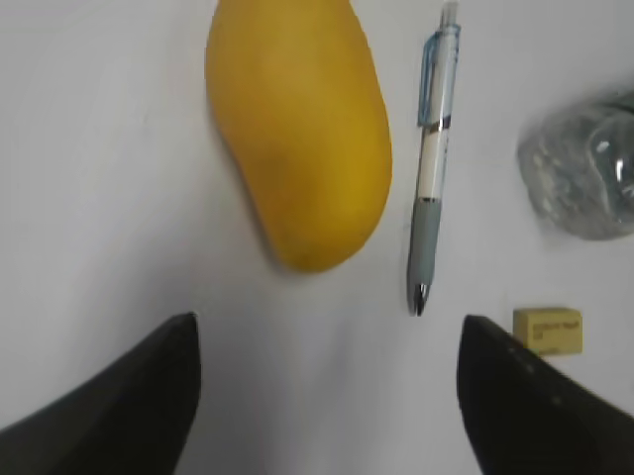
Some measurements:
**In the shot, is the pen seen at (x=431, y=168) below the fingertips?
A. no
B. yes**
A

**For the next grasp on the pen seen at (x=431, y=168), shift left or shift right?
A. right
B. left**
A

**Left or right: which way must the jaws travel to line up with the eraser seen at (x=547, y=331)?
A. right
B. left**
A

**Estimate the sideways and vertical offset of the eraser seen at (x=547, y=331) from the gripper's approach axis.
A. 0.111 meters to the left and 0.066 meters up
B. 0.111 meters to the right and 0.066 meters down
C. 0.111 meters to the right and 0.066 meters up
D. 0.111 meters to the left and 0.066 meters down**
B

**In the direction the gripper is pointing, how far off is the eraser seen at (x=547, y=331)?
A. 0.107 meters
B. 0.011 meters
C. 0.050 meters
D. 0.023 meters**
A

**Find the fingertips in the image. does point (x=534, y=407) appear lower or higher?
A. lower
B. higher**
A

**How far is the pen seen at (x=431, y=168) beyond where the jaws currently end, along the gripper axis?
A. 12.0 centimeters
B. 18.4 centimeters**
A

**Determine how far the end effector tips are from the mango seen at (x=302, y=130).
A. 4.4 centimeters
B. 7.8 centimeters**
B

